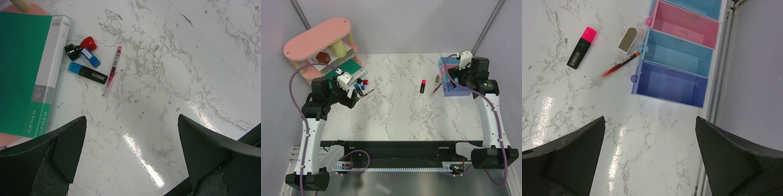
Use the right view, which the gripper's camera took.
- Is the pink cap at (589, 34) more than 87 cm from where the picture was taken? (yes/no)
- no
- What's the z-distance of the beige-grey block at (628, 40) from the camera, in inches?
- roughly 15.1 in
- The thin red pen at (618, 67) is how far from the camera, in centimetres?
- roughly 40.5 cm
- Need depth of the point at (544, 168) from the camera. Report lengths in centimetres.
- roughly 6.6 cm
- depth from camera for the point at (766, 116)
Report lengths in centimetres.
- roughly 36.2 cm
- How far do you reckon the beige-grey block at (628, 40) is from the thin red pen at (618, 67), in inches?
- roughly 2.8 in
